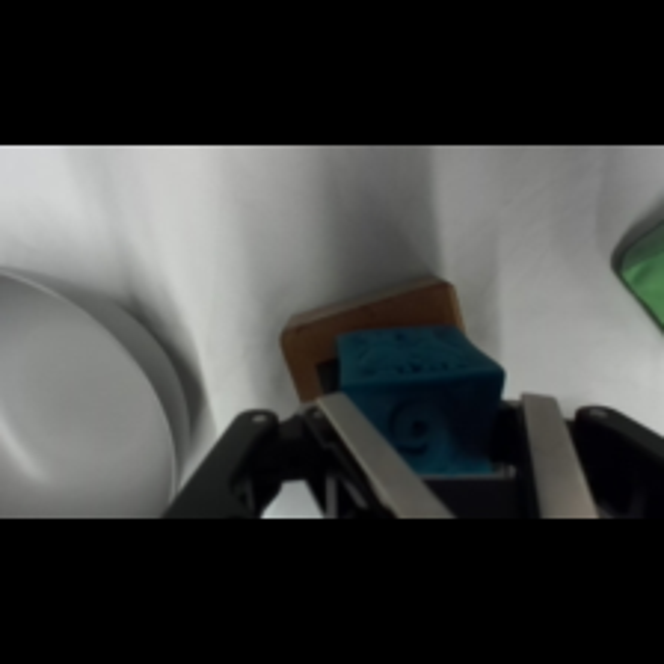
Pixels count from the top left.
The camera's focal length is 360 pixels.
(1) For this image, is the camera closer to the blue cube at (419, 395) or not, when compared with the spot at (188, 208)? Return a boolean.
Solution: True
(2) For this image, is the camera closer to the spot at (407, 366) or not, when compared with the wooden block at (377, 330)? Return a boolean.
Solution: True
(3) For this image, is the camera closer to the spot at (75, 437) or not, when compared with the spot at (345, 188)? Return a boolean.
Solution: False
